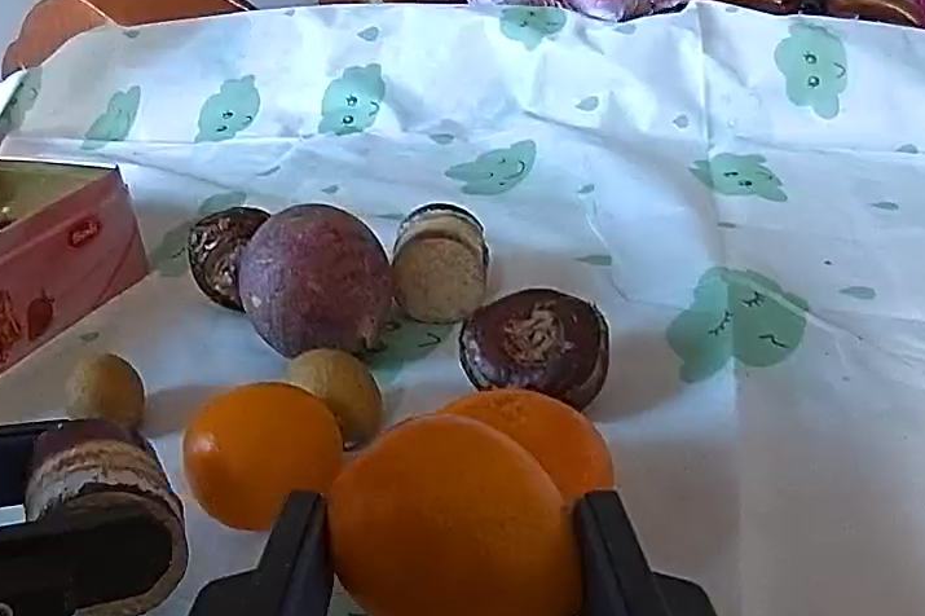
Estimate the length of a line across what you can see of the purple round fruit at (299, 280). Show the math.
Real size: about 4.6 cm
Edge pixels: (238, 284), (389, 275)
Size in pixels = sqrt((389 - 238)^2 + (284 - 275)^2) = 151 px
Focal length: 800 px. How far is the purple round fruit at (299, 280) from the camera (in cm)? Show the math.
Distance from the camera = focal length * real size / size in pixels = 800 * 4.6 / 151 = 24.4 cm
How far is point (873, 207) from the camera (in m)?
0.33
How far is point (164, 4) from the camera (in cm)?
139.1
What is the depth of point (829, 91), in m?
0.41
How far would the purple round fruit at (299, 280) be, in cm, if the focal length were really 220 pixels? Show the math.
Distance from the camera = focal length * real size / size in pixels = 220 * 4.6 / 151 = 6.7 cm
